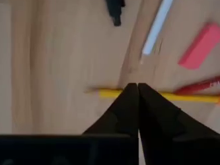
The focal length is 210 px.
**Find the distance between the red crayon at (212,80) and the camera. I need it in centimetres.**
Roughly 24.0 cm from the viewpoint.

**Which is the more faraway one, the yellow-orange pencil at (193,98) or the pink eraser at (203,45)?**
The yellow-orange pencil is farther.

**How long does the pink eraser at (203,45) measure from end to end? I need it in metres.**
That's around 0.050 m.

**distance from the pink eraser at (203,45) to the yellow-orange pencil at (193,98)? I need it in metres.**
Just about 0.067 m.

